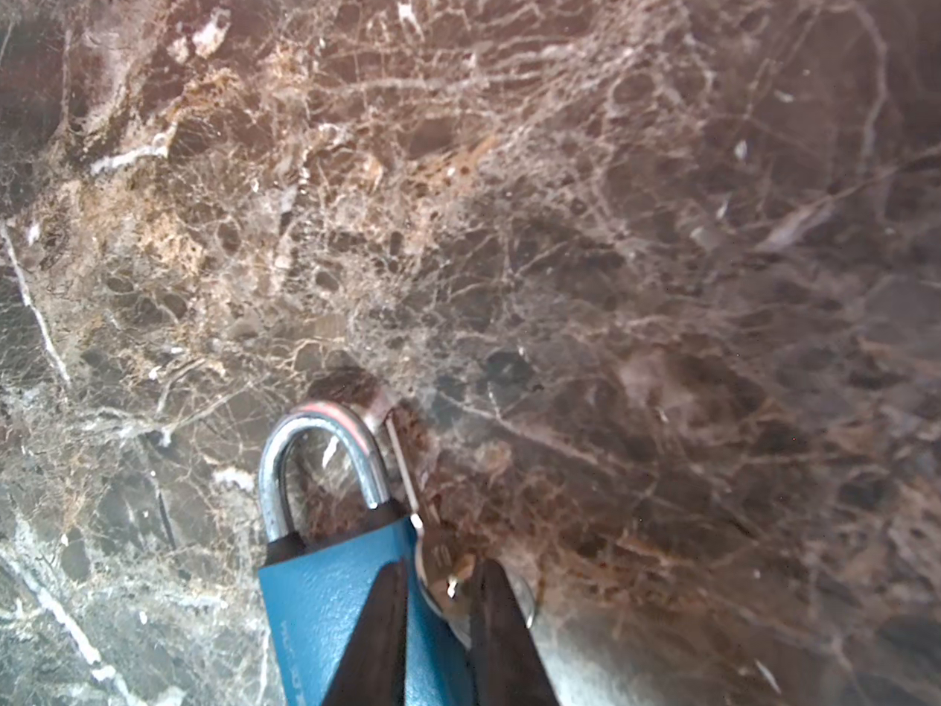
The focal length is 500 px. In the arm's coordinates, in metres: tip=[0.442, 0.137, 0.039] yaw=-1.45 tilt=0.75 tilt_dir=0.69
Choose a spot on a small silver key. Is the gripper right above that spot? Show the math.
Small silver key: pixel (440, 577)
Spot straight below the gripper: (472, 551)
Gap right in the picture ≈ -0.006 m
Gap up in the picture ≈ -0.004 m
Picture right, in the arm's axes = (cos(yaw), sin(yaw)) = (cos(-1.45), sin(-1.45)) = (0.121, -0.993)
Picture up, in the arm's axes = (-sin(yaw), cos(yaw)) = (0.993, 0.121)
Move = gap right × picture right + gap up × picture up = -0.006 × (0.121, -0.993) + (-0.004) × (0.993, 0.121) = (-0.005, 0.005) m
New position = tip + move = (0.442, 0.137) + (-0.005, 0.005) = (0.437, 0.142) m
Distance to move = √((-0.005)² + 0.005²) = 0.007 m
Lined up (within 0.02 m)? 0.007 < 0.02, so yes
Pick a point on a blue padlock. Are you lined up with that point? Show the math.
Blue padlock: pixel (338, 604)
Spot straight below the gripper: (472, 551)
Gap right in the picture ≈ -0.024 m
Gap up in the picture ≈ -0.009 m
Picture right, in the arm's axes = (cos(yaw), sin(yaw)) = (cos(-1.45), sin(-1.45)) = (0.121, -0.993)
Picture up, in the arm's axes = (-sin(yaw), cos(yaw)) = (0.993, 0.121)
Move = gap right × picture right + gap up × picture up = -0.024 × (0.121, -0.993) + (-0.009) × (0.993, 0.121) = (-0.012, 0.023) m
New position = tip + move = (0.442, 0.137) + (-0.012, 0.023) = (0.430, 0.160) m
Distance to move = √((-0.012)² + 0.023²) = 0.026 m
Lined up (within 0.02 m)? 0.026 ≥ 0.02, so no
